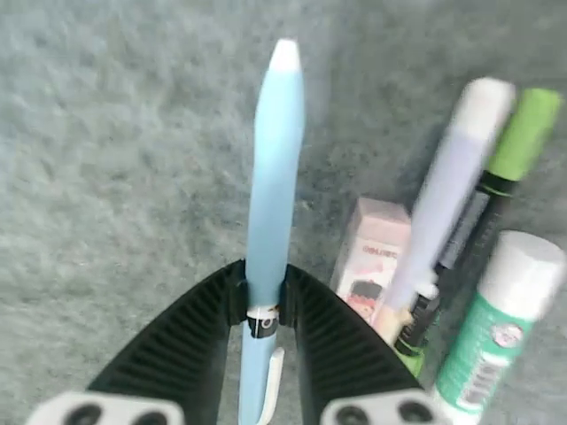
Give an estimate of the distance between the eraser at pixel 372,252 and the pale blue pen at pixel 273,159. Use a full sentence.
Going straight from the eraser at pixel 372,252 to the pale blue pen at pixel 273,159 covers 0.047 metres.

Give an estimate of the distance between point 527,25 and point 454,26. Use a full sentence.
Going straight from point 527,25 to point 454,26 covers 0.021 metres.

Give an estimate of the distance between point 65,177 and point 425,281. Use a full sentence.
Going straight from point 65,177 to point 425,281 covers 0.128 metres.

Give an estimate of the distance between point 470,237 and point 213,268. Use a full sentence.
Going straight from point 470,237 to point 213,268 covers 0.091 metres.

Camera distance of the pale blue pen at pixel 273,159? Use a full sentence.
The camera is separated from the pale blue pen at pixel 273,159 by 0.102 metres.

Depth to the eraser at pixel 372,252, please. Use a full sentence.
The eraser at pixel 372,252 is at a depth of 0.127 metres.

